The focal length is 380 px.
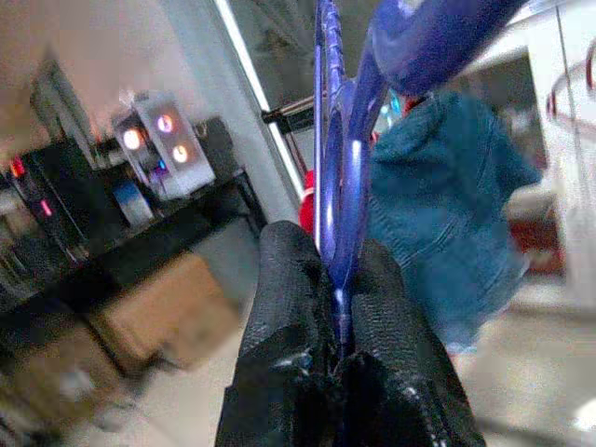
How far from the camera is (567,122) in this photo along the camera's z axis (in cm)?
85.7

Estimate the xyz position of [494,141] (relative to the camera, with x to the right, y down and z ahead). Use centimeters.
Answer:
(33.7, -13.4, 64.9)

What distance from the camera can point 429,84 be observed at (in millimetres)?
65

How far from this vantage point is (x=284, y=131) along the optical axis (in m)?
0.734

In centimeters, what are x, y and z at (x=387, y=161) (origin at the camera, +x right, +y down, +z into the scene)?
(12.2, -7.8, 51.6)

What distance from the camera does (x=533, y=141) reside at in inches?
36.77

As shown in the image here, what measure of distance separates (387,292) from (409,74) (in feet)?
0.128

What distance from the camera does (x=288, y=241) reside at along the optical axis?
84 millimetres

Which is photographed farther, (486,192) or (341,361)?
(486,192)

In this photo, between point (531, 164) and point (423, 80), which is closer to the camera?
point (423, 80)

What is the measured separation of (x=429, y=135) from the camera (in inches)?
20.38

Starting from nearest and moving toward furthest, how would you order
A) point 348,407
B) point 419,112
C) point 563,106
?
1. point 348,407
2. point 419,112
3. point 563,106

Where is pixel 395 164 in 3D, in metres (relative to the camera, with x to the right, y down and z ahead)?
(0.133, -0.075, 0.519)

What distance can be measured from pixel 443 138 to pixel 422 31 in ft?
1.768

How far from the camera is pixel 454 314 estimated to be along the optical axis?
0.543 metres

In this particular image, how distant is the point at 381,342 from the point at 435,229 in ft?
1.737

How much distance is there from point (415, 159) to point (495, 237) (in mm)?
215

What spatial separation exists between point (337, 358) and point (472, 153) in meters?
0.631

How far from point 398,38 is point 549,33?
3.207 feet

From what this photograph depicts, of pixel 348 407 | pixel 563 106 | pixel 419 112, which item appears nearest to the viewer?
pixel 348 407

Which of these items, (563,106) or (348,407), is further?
(563,106)

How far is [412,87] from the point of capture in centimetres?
6.5

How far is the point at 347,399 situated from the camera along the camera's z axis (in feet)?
0.205
